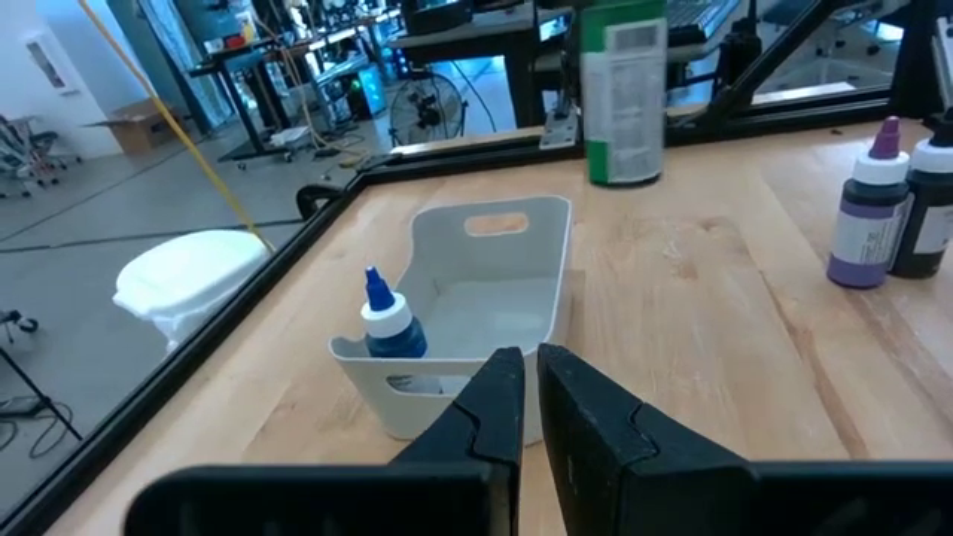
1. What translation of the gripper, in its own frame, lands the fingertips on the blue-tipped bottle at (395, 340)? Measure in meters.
0.060 metres to the left, 0.076 metres down, 0.154 metres forward
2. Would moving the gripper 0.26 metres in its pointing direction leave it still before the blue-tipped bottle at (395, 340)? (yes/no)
no
